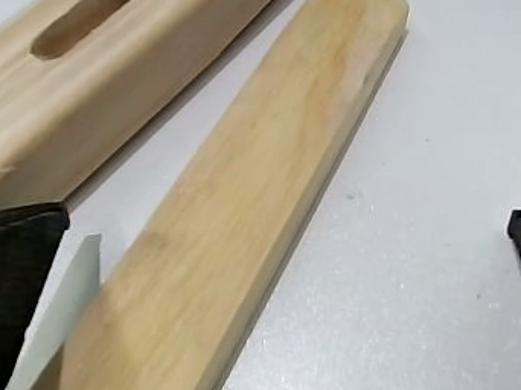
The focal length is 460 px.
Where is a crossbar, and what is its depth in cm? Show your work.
Location: (235, 250)
Edges: (167, 193), (281, 270)
Span in pixels = √((281 − 167)² + (270 − 193)²) = 138 px
Actual span ≈ 3.0 cm
Distance from the camera = focal length × actual span ÷ span in pixels = 460 × 3.0 ÷ 138 = 10.0 cm
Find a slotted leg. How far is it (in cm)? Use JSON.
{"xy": [113, 83], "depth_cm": 10.8}
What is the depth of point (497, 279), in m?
0.102
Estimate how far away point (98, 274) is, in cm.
10.6
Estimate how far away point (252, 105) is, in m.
0.114
